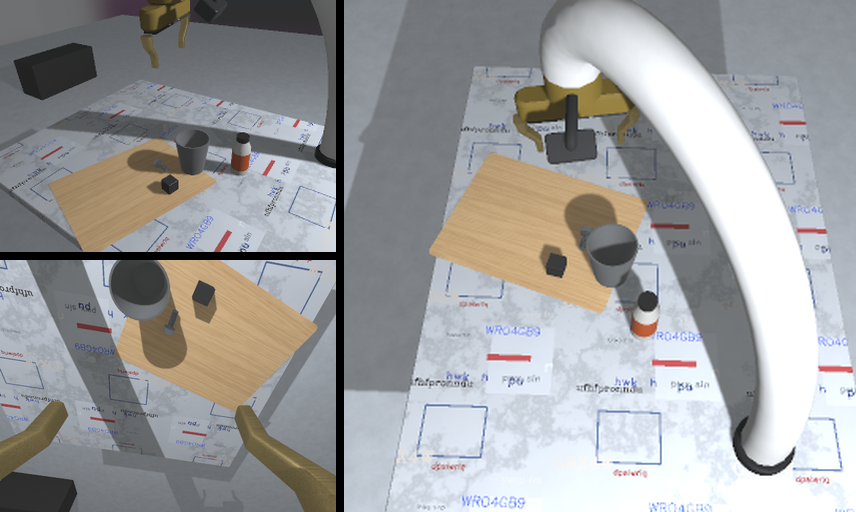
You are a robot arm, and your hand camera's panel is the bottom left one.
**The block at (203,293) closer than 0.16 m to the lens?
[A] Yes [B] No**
B

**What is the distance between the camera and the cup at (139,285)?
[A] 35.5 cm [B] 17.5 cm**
A

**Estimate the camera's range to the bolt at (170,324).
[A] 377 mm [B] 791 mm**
A

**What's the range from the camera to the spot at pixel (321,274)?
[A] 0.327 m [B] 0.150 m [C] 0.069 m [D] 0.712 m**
A

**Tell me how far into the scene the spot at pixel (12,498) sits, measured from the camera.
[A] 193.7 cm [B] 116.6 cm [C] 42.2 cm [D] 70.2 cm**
A

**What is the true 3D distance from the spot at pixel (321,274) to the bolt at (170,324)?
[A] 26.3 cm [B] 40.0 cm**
A

